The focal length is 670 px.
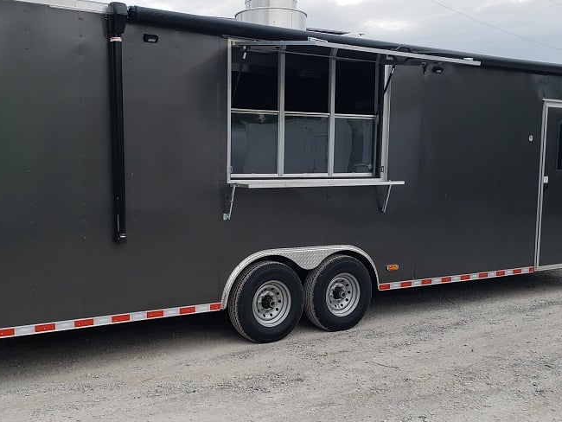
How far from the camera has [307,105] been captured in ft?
22.7

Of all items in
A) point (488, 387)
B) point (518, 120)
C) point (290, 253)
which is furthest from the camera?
point (518, 120)

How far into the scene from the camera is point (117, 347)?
252 inches

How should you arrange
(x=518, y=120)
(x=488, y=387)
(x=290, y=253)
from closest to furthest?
(x=488, y=387) < (x=290, y=253) < (x=518, y=120)

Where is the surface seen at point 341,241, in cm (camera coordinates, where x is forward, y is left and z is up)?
(714, -63, -33)

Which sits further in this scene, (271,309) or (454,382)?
(271,309)

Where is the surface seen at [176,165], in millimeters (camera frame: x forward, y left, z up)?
(6049, 943, 410)

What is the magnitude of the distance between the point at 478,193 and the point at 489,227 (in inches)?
18.9

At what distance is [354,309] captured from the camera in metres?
7.33

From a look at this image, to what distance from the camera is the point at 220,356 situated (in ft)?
20.3

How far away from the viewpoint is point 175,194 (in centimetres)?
604

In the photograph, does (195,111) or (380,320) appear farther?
(380,320)

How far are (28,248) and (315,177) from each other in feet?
9.96

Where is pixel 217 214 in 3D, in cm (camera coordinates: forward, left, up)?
(631, 60, -4)

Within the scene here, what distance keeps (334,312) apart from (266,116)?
2203mm

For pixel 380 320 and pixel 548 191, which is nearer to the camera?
pixel 380 320

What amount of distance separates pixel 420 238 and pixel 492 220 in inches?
49.9

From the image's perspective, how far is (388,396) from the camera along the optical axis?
206 inches

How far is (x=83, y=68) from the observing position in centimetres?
550

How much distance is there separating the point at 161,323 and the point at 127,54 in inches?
120

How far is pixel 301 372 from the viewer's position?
5.78 meters

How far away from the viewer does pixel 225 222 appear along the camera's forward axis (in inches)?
250

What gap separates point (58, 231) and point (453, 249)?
15.6 feet
